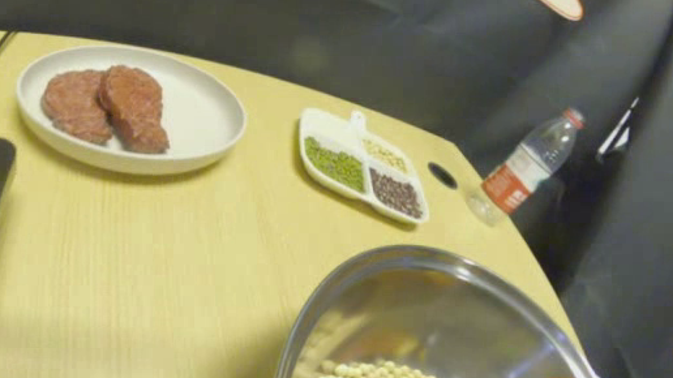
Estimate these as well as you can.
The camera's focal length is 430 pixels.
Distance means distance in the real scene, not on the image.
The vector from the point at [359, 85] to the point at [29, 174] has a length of 56cm.
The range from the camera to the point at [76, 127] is 27cm.
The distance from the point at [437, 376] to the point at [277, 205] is 20cm.
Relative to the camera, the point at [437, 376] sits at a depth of 25cm.
